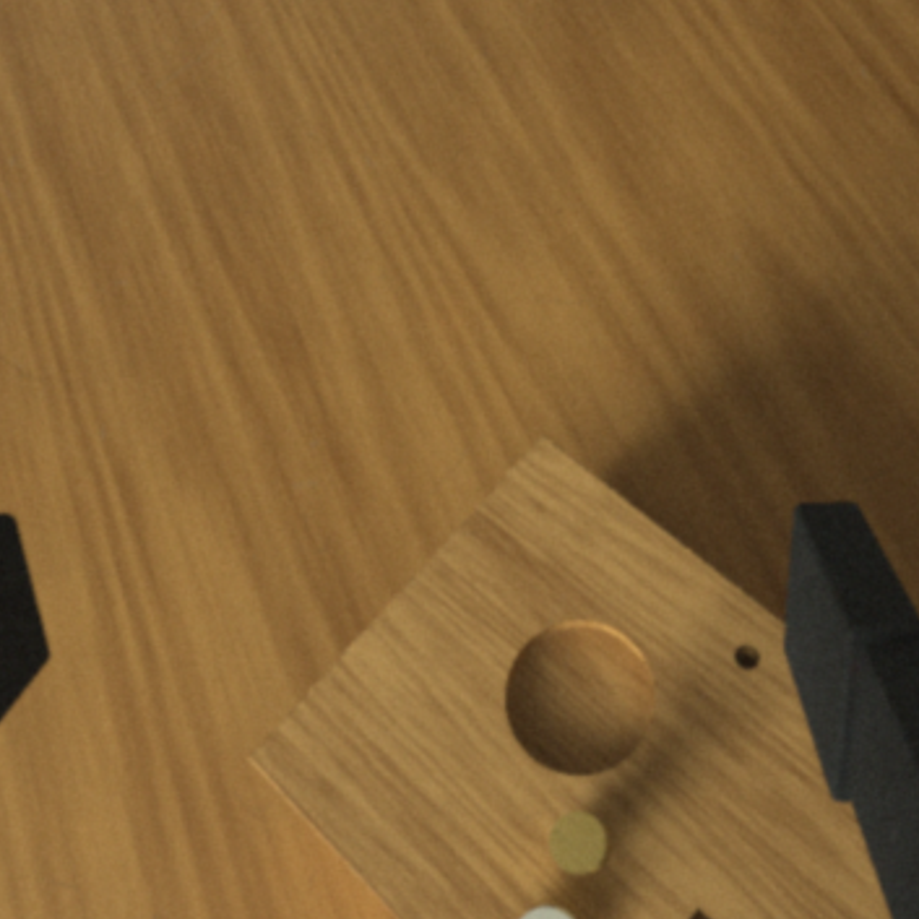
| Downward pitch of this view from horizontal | 66° |
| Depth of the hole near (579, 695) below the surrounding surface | 8 mm |
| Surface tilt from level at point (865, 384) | 0° |
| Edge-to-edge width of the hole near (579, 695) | 38 mm |
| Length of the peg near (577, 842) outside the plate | 30 mm |
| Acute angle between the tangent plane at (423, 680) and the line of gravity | 90° |
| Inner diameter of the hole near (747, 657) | 6 mm |
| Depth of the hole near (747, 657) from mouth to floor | 12 mm |
